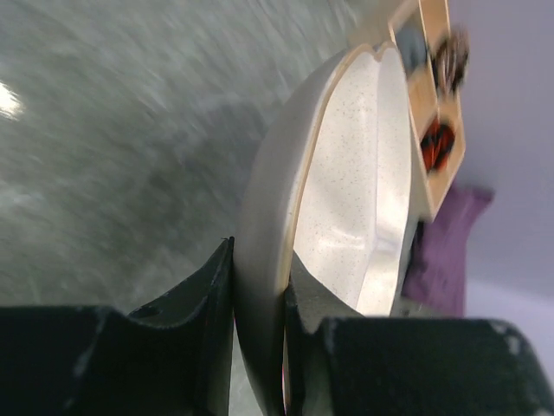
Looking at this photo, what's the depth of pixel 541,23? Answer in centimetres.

Around 43.6 cm.

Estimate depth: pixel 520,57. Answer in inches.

Around 18.7 in.

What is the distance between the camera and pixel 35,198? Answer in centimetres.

Around 19.6 cm.

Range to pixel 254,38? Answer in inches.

Around 11.5 in.

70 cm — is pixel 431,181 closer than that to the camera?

Yes.

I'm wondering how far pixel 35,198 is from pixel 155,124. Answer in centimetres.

Around 8.9 cm.

